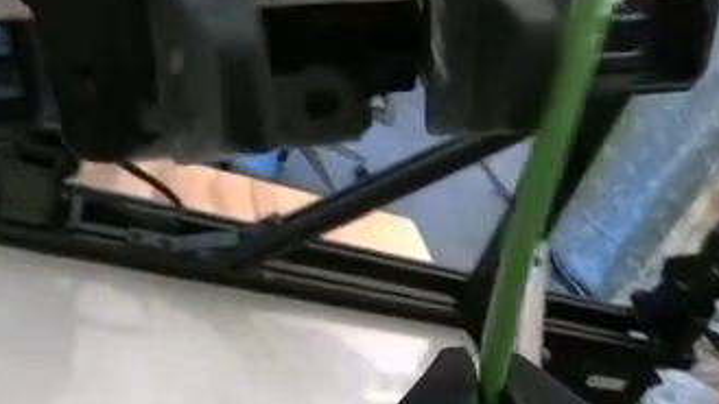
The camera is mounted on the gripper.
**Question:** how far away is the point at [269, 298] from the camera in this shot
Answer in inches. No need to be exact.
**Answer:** Depth: 22 in.

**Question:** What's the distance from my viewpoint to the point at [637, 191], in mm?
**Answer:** Close to 2597 mm.

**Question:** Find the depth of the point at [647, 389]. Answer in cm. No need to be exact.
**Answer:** The camera is 72 cm from the point at [647, 389].

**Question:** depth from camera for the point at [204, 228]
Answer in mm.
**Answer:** It's about 552 mm away.

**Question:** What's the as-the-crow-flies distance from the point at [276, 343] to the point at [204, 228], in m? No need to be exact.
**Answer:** ~0.11 m

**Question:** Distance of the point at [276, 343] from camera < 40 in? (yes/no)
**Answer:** yes

